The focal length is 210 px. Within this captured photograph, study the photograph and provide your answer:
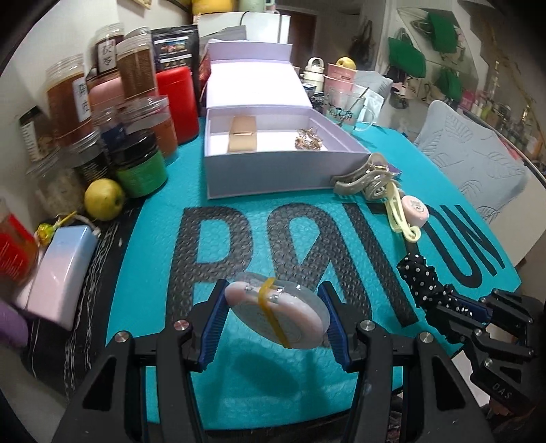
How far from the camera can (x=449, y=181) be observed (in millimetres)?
369

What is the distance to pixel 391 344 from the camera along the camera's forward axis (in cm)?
6.1

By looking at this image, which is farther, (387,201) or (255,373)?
(387,201)

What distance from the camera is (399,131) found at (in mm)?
1791

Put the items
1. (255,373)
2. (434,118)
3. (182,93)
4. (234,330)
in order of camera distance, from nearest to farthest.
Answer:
(255,373) → (234,330) → (182,93) → (434,118)

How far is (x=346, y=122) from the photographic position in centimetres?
40.6

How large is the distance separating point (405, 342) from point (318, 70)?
106.7 cm

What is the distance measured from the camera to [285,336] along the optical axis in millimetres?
94

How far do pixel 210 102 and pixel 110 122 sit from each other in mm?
203

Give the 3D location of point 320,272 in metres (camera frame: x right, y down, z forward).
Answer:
(0.046, 0.039, 0.189)

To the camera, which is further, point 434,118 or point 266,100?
point 434,118

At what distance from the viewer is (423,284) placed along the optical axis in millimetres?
121

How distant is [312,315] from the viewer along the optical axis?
80 millimetres

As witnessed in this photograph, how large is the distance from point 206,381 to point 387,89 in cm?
87.6

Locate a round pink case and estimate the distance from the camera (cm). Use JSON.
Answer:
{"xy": [273, 315], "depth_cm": 8.6}

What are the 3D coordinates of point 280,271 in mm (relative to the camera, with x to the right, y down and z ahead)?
(8, 37, 187)

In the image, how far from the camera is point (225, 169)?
0.223m

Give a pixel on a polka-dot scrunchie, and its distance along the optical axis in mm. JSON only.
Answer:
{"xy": [421, 276], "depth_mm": 122}

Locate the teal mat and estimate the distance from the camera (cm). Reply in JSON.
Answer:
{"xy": [164, 259], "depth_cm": 18.3}

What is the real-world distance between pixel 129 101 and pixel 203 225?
234 mm

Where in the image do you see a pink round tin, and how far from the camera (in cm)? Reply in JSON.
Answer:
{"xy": [415, 211], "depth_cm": 23.5}

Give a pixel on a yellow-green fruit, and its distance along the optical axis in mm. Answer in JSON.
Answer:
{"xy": [104, 199], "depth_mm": 187}
